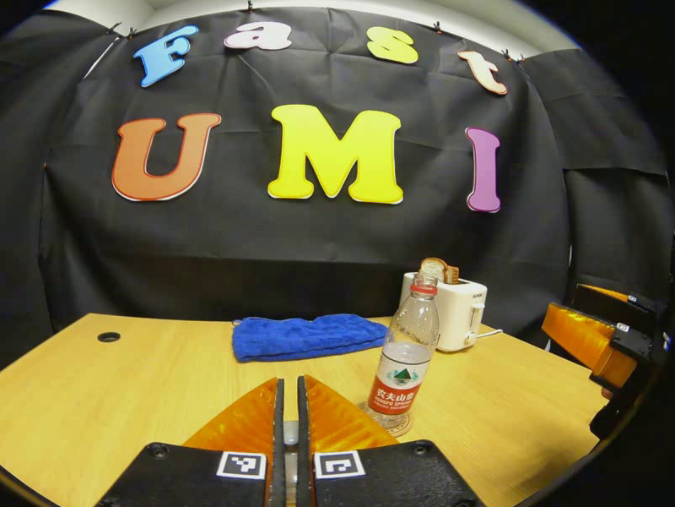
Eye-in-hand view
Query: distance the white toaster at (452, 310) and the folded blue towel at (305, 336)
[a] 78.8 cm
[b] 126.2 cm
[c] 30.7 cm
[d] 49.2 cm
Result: c
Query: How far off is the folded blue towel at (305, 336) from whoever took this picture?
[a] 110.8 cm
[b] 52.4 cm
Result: b
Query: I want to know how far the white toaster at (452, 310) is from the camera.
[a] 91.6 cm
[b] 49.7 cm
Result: b
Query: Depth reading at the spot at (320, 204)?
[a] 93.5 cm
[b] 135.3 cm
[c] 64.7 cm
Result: c
